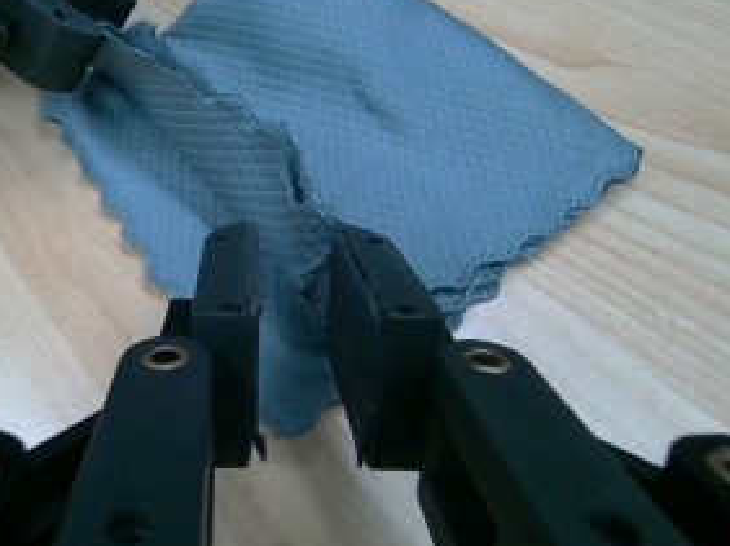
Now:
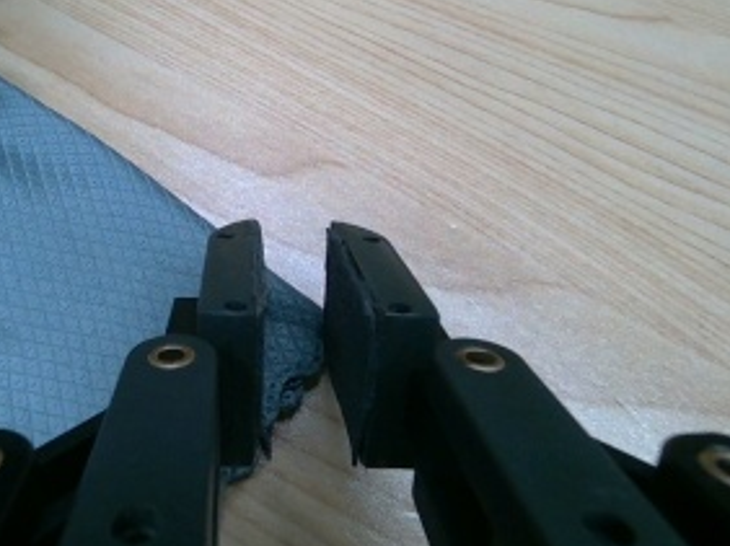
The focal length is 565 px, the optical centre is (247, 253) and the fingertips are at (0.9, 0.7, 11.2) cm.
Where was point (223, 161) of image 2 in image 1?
[529, 54]
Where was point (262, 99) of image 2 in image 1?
[558, 19]
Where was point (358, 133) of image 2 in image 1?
[640, 48]
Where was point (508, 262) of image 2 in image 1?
out of view
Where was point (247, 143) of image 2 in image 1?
[547, 45]
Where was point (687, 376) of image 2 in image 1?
out of view
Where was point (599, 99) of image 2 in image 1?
out of view
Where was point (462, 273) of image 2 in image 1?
out of view
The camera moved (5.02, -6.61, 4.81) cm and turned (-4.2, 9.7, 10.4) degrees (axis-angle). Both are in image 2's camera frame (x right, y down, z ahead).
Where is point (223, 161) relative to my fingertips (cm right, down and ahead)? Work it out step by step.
In image 1: (529, 54)
Lens distortion: small
With the camera's turn undone = (529, 54) rotated by (4.2, -9.7, -10.4) degrees = (383, -18)
Shift in y = -18 - 161 = -179 px
Pixels from centre = -18 - 253 = -271 px
Depth = (focal length * move down - pixels from centre * move ahead) / shift = (565 * (-6.61) - (-271) * 4.81) / (-179) = (-3734.65 - (-1303.51)) / (-179) = -2431.14 / (-179) = 13.6 cm
Right of the camera = (x - centre x) * depth / focal length = (223 - 247) * 13.6 / 565 = -0.6 cm
Down from the camera = (y - centre y) * depth / focal length = (161 - 253) * 13.6 / 565 = -2.2 cm
From the fingertips = (right, down, depth) - fingertips = (-0.6, -2.2, 13.6) - (0.9, 0.7, 11.2) = (-1.5, -2.9, 2.4) cm
Between the fingers? no
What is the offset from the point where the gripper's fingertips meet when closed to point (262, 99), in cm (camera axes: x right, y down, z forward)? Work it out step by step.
In image 1: (558, 19)
Lens distortion: small
With the camera's turn undone = (558, 19) rotated by (4.2, -9.7, -10.4) degrees = (404, -56)
Shift in y = -56 - 99 = -155 px
Pixels from centre = -56 - 253 = -309 px
Depth = (focal length * move down - pixels from centre * move ahead) / shift = (565 * (-6.61) - (-309) * 4.81) / (-155) = (-3734.65 - (-1486.29)) / (-155) = -2248.36 / (-155) = 14.5 cm
Right of the camera = (x - centre x) * depth / focal length = (262 - 247) * 14.5 / 565 = 0.4 cm
Down from the camera = (y - centre y) * depth / focal length = (99 - 253) * 14.5 / 565 = -4.0 cm
From the fingertips = (right, down, depth) - fingertips = (0.4, -4.0, 14.5) - (0.9, 0.7, 11.2) = (-0.5, -4.7, 3.3) cm
Between the fingers? no
